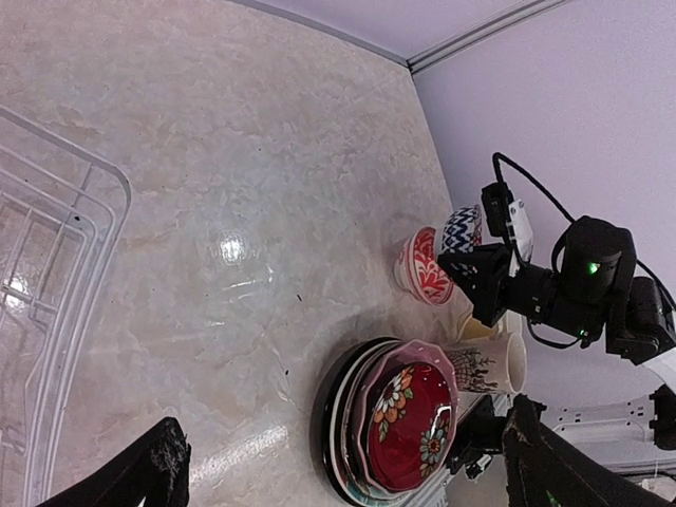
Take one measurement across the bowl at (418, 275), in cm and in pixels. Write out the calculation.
Actual span ≈ 9.9 cm
Edges: (409, 238), (432, 305)
Span in pixels = √((432 - 409)² + (305 - 238)²) = 71 px
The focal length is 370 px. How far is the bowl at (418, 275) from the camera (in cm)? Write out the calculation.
Distance = focal length · actual span / span in pixels = 370 · 9.9 / 71 = 51.6 cm
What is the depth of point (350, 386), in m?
0.374
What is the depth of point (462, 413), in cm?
60.8
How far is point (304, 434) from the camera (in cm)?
37.1
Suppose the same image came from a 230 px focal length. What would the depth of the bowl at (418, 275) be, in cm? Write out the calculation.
Distance = focal length · actual span / span in pixels = 230 · 9.9 / 71 = 32.1 cm
